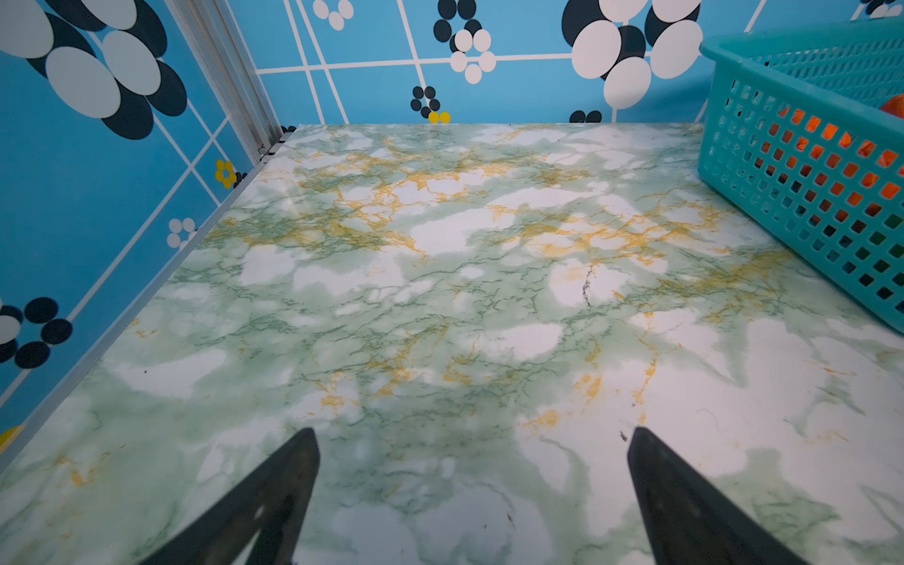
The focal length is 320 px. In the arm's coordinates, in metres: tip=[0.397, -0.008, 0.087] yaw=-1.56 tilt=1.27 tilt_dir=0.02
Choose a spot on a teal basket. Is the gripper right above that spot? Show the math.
Teal basket: pixel (802, 151)
Spot straight below the gripper: (470, 506)
Gap right in the picture ≈ 0.232 m
Gap up in the picture ≈ 0.175 m
Picture right, in the arm's axes = (cos(yaw), sin(yaw)) = (cos(-1.56), sin(-1.56)) = (0.011, -1.000)
Picture up, in the arm's axes = (-sin(yaw), cos(yaw)) = (1.000, 0.011)
Move = gap right · picture right + gap up · picture up = 0.232 · (0.011, -1.000) + 0.175 · (1.000, 0.011) = (0.178, -0.230) m
New position = tip + move = (0.397, -0.008) + (0.178, -0.230) = (0.575, -0.238) m
Distance to move = √(0.178² + (-0.230)²) = 0.291 m
Lined up (within 0.02 m)? 0.291 ≥ 0.02, so no
